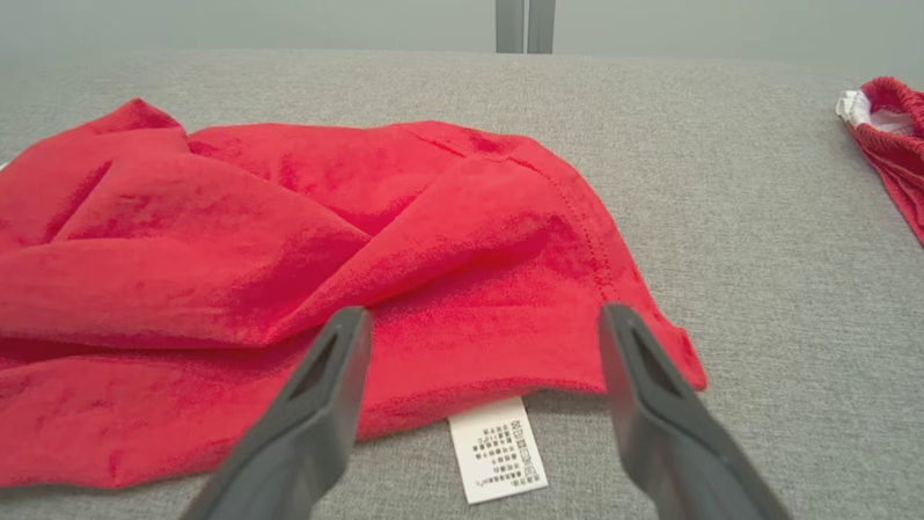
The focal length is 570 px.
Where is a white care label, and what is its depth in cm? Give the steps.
Location: (496, 451)
Endpoints: (485, 405), (507, 495)
Span in pixels = sqrt((507 - 485)**2 + (495 - 405)**2) = 93 px
Actual span ~ 3.0 cm
Distance from the camera = focal length * actual span / span in pixels = 570 * 3.0 / 93 = 18.4 cm
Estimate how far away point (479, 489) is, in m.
0.177
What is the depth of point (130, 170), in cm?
20.7
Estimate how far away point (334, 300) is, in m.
0.202
